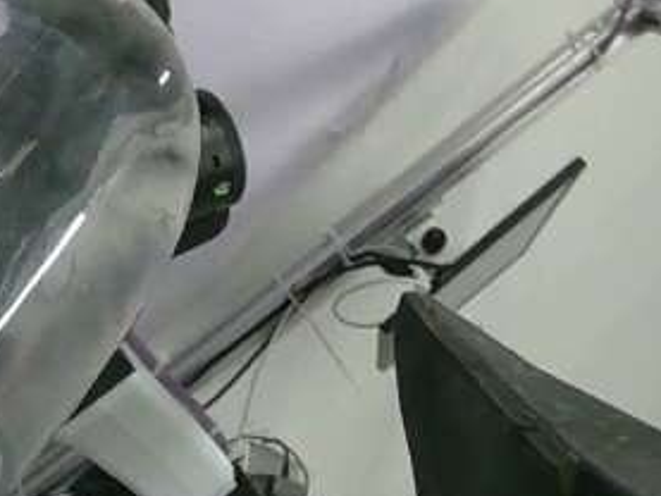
What's the depth to the spot at (278, 5), in mm? Tell me briefly.
Answer:
It's roughly 820 mm from the lens.
Would you say the spot at (287, 392) is behind the spot at (619, 292), depth-wise, from the camera's view?
Answer:
no
How far back from the lens is the spot at (495, 318), in mm? Tell me briefly.
Answer:
The spot at (495, 318) sits about 1209 mm away.
What depth would a depth sensor at the camera report for the spot at (604, 251), in mm? Tell me briefly.
Answer:
Roughly 1275 mm from the viewpoint.
What's the camera depth reading for the spot at (421, 206), in mm? Tell me briefly.
Answer:
Around 874 mm.
Compute the depth of the spot at (261, 139) in camera coordinates. (in mm) Tell me briefly.
Answer:
It's roughly 877 mm from the lens.
Give me the direct distance from the spot at (287, 392) to the spot at (604, 251). (in mm) Tell me briefly.
Answer:
Around 470 mm.
